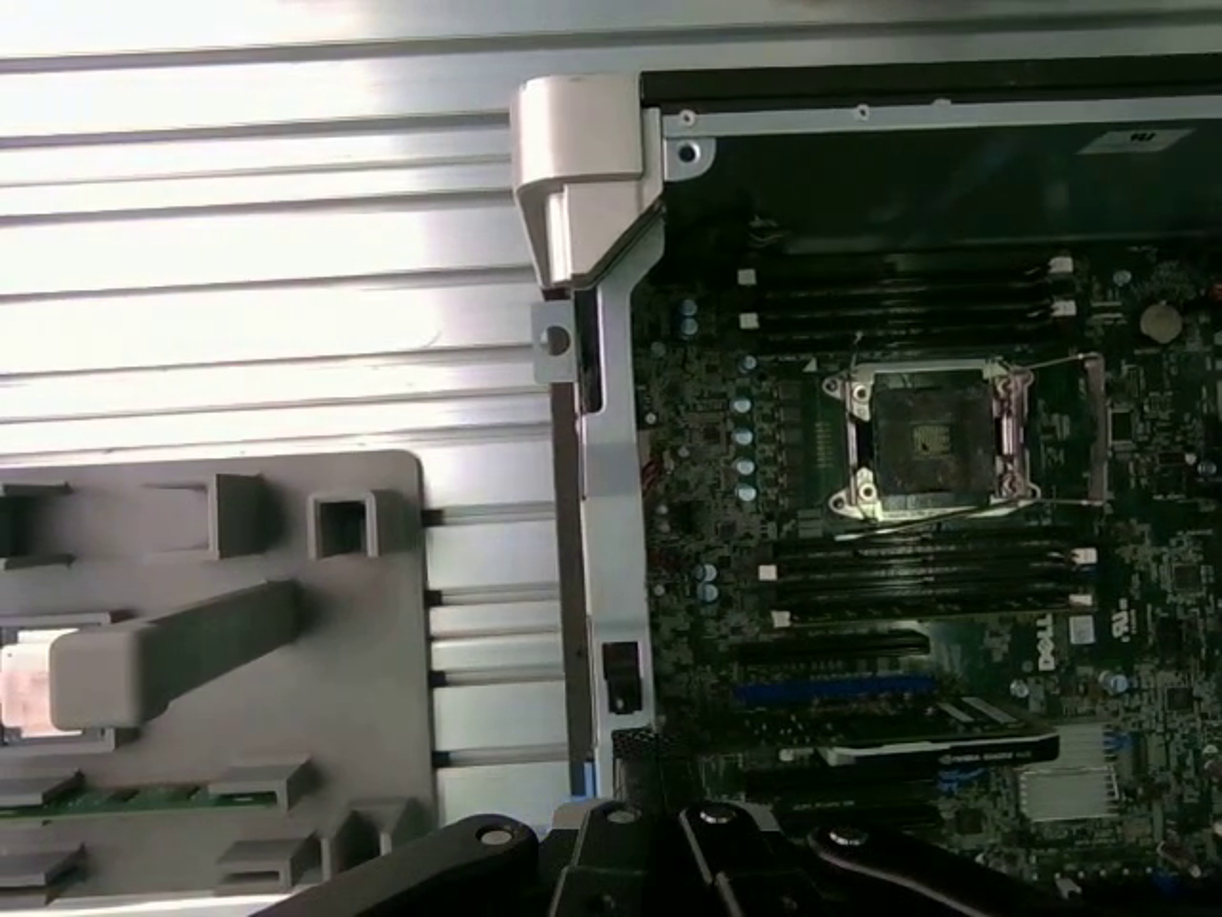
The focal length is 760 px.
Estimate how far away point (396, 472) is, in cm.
37.3
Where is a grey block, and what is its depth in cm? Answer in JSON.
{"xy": [235, 520], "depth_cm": 34.5}
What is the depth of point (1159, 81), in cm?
21.3
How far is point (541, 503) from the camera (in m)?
0.378
